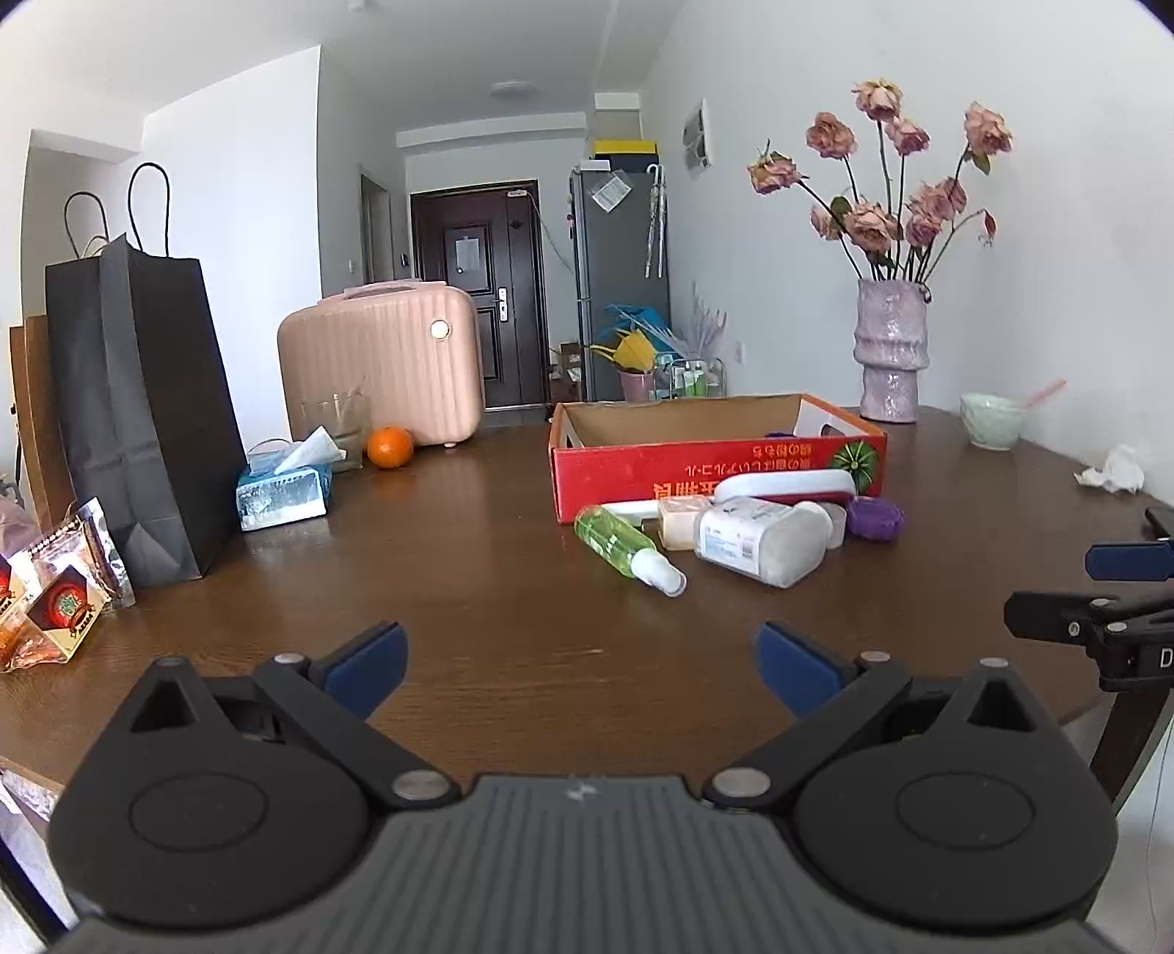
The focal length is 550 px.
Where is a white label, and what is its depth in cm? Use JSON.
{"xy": [735, 525], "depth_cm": 37.3}
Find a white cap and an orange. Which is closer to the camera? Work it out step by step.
White cap: pixel (650, 568), depth ≈ 35.9 cm
Orange: pixel (389, 445), depth ≈ 68.3 cm
Comparison: 35.9 < 68.3
Closer to the camera: white cap
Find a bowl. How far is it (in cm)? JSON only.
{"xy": [992, 419], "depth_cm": 60.8}
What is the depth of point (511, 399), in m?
4.973
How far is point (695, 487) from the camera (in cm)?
48.2
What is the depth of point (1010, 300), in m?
0.665
